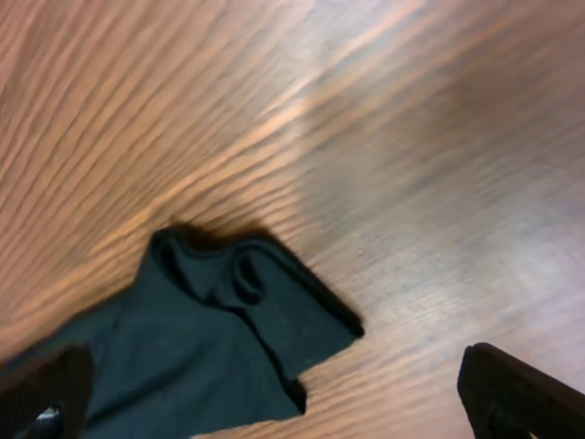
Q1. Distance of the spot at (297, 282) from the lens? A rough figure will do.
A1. The spot at (297, 282) sits about 24 centimetres away.

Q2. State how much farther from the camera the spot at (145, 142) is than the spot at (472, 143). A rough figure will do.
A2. Around 4 centimetres deeper.

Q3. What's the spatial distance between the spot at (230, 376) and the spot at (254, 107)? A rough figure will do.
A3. Roughly 20 centimetres in a straight line.

